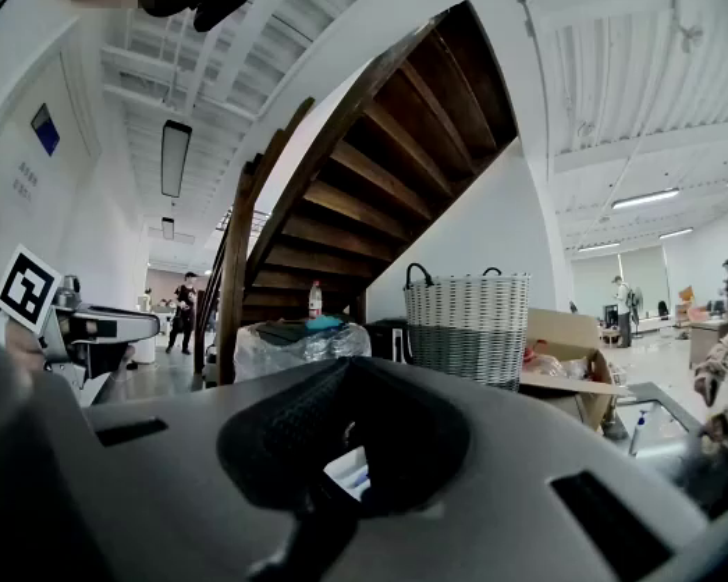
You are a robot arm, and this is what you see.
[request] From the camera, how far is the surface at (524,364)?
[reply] Looks like 0.899 metres.
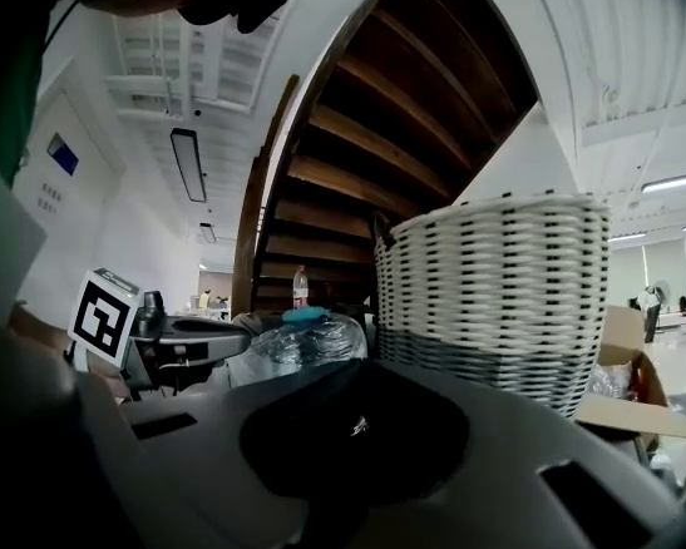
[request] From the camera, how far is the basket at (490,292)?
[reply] Looks like 0.143 metres.
